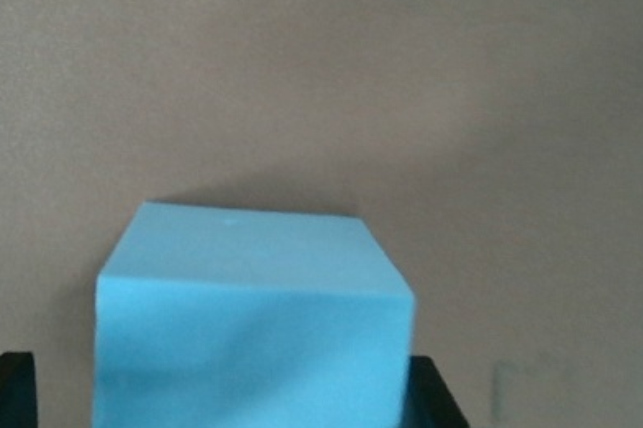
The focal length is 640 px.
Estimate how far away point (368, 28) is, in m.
0.169
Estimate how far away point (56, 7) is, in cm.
16.6
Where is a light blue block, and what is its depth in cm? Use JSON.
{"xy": [253, 346], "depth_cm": 11.9}
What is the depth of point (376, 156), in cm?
17.5
